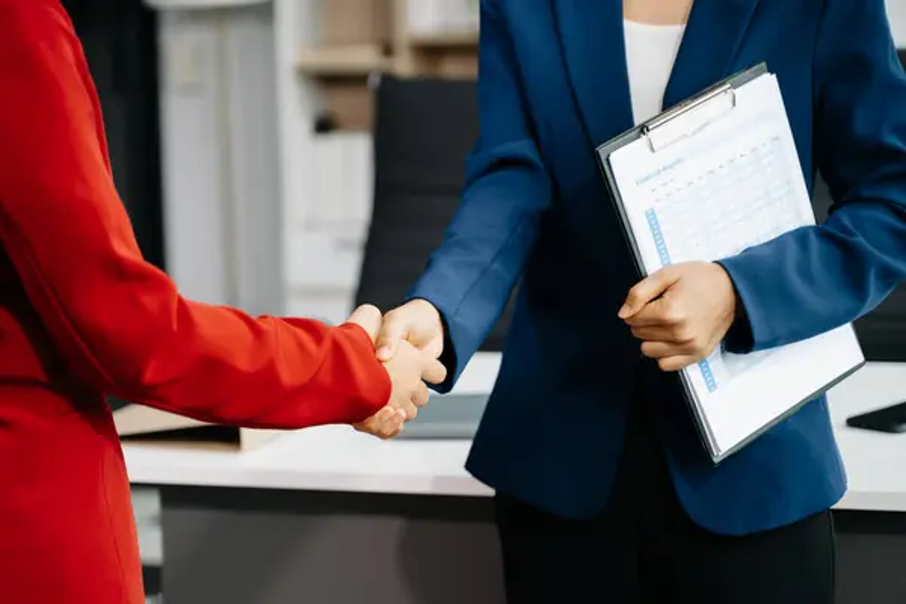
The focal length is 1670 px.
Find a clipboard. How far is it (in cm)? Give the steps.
Position in the image: (663, 142)
Opposite edges: (672, 109), (766, 429)
Span in pixels = sqrt((766 - 672)^2 + (429 - 109)^2) = 334 px
Real span: about 29.4 cm
Depth = focal length * real span / span in pixels = 1670 * 29.4 / 334 = 147.0 cm
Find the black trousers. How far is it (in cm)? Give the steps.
Position in the image: (659, 547)
Opposite edges: (502, 535), (834, 562)
Span in pixels = sqrt((834 - 502)^2 + (562 - 535)^2) = 333 px
Real span: about 30.8 cm
Depth = focal length * real span / span in pixels = 1670 * 30.8 / 333 = 154.5 cm
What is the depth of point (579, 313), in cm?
158.6
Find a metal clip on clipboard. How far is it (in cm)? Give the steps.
Position in the image: (689, 117)
Opposite edges: (647, 139), (734, 91)
Span in pixels = sqrt((734 - 647)^2 + (139 - 91)^2) = 99 px
Real span: about 8.8 cm
Depth = focal length * real span / span in pixels = 1670 * 8.8 / 99 = 148.4 cm
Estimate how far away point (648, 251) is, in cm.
146.9
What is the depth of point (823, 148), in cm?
155.9
